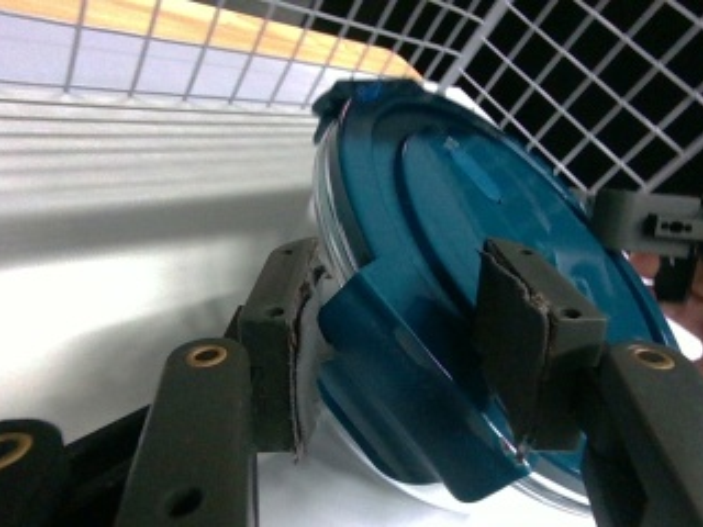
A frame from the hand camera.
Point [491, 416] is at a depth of 8.4 cm.
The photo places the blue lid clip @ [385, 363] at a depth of 8.8 cm.
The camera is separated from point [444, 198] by 14.0 cm.
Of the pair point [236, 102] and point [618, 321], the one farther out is point [236, 102].
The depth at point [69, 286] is 13.5 cm.
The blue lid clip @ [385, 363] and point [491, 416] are 2.1 cm apart.
